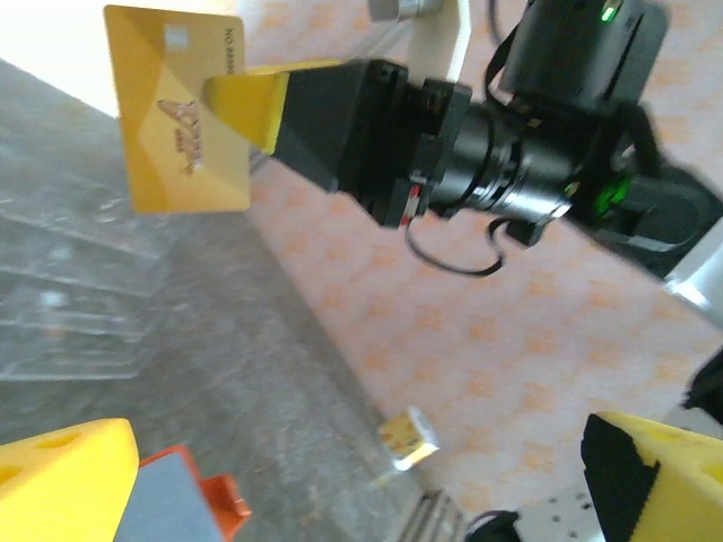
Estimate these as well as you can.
Question: Is pixel x=408, y=324 nearer the camera than pixel x=225, y=291 is?
Answer: Nope.

Question: How far off is pixel x=357, y=55 from whoever took this picture in inches?
Answer: 34.1

Question: How far off is pixel x=649, y=260 from pixel x=357, y=55 in inches?
Answer: 29.8

Question: From where the camera sits, does pixel x=314, y=233 lie nearer than pixel x=485, y=480?
Answer: Nope.

Question: Which one is deeper in the image, pixel x=113, y=44 or pixel x=649, y=260?
Answer: pixel x=649, y=260

Question: Between pixel x=225, y=291 and pixel x=113, y=44, how far is it in inches?
Answer: 17.4

Question: Checking: how far is pixel x=314, y=233 from pixel x=485, y=480 in inches?
Answer: 21.3

